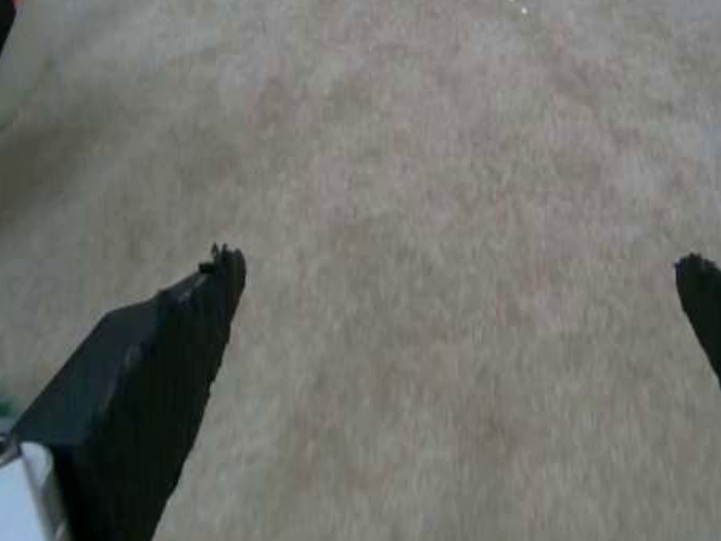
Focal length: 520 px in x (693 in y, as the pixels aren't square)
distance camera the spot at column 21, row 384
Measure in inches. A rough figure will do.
14in.
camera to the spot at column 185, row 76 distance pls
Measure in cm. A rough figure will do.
55cm.
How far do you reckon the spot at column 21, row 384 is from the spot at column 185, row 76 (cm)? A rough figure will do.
28cm.
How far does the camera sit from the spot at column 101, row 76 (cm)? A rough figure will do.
56cm.
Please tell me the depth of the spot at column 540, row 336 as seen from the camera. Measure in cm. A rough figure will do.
33cm.
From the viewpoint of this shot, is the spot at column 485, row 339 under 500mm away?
Yes.
